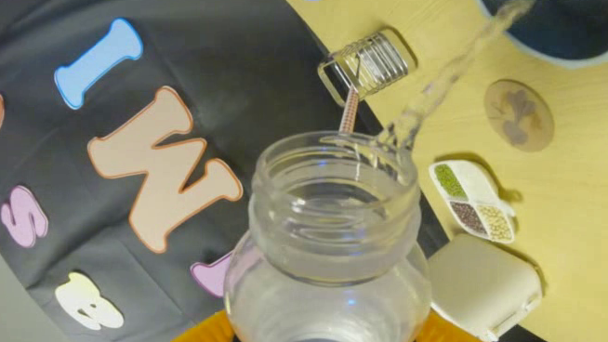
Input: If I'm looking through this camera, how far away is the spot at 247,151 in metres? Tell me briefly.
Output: 0.691 m.
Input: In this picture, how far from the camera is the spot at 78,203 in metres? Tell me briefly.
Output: 0.680 m from the camera.
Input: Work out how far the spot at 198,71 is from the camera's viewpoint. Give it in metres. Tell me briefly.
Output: 0.666 m, roughly.
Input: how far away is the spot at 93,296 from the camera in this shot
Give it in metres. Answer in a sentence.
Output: I'd estimate 0.702 m.
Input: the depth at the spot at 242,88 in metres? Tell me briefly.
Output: 0.676 m.
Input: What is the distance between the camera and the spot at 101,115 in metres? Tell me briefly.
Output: 0.664 m from the camera.
